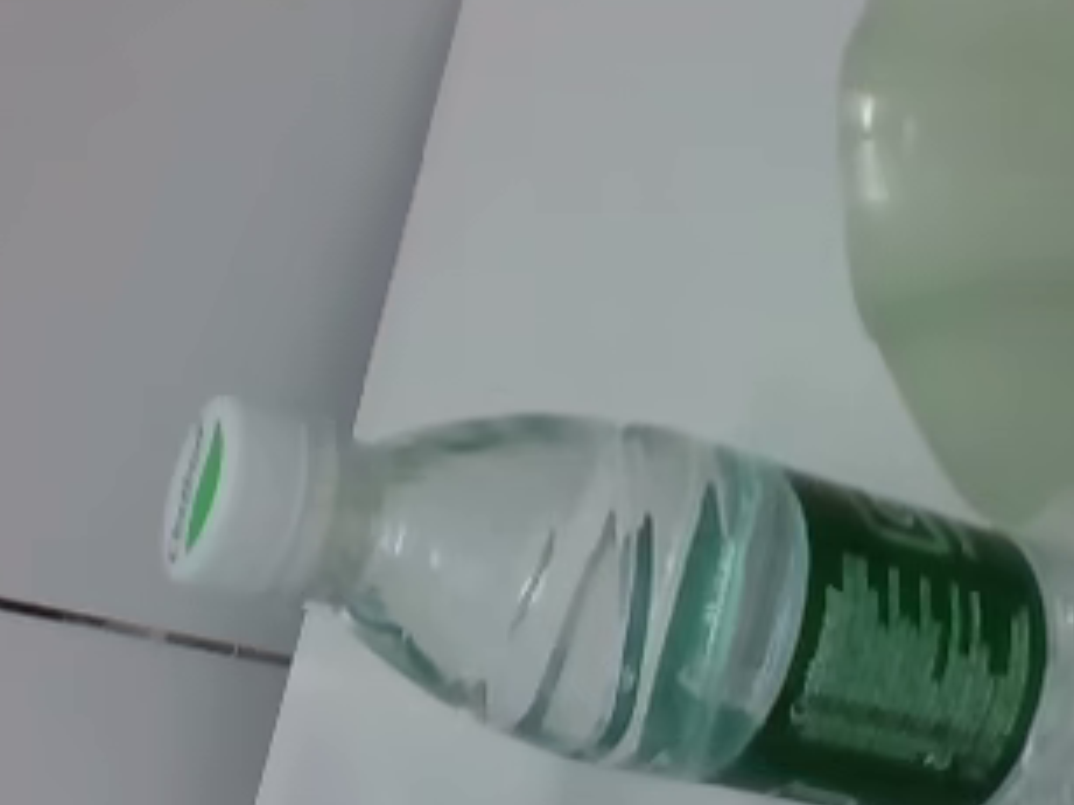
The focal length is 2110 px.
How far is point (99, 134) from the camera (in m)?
0.77
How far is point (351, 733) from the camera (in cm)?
73.5
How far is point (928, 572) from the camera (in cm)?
37.2
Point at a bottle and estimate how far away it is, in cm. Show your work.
Position in the image: (638, 596)
Edges: (626, 765), (687, 438)
Size in pixels = √((687 - 626)² + (765 - 438)²) = 333 px
Physical size ≈ 5.7 cm
Distance = focal length · physical size / size in pixels = 2110 · 5.7 / 333 = 36.1 cm
